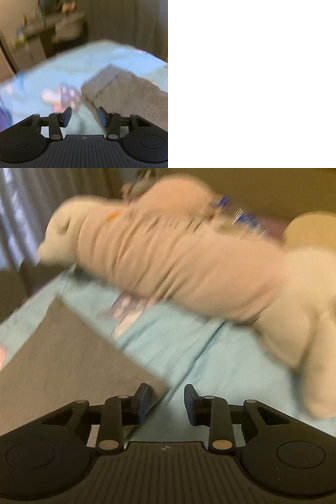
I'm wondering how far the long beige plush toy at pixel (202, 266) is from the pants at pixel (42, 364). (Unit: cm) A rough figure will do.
25 cm
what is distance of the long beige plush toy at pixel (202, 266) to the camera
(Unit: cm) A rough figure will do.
22 cm
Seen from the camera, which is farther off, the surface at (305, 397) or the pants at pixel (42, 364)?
The pants at pixel (42, 364)
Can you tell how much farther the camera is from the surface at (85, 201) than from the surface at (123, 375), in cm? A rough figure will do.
7 cm
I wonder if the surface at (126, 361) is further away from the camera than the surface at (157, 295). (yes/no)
No
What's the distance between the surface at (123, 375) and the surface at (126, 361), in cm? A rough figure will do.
2 cm
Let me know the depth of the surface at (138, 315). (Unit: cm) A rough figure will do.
29 cm
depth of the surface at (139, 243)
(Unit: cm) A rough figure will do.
25 cm
